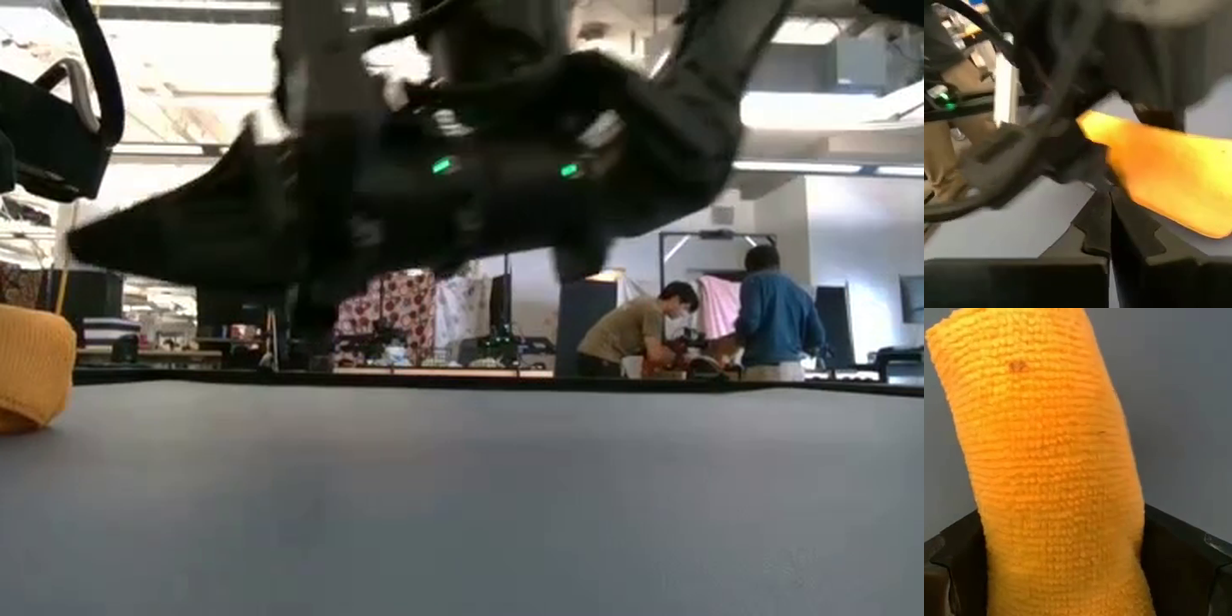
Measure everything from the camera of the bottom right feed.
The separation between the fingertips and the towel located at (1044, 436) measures 2 in.
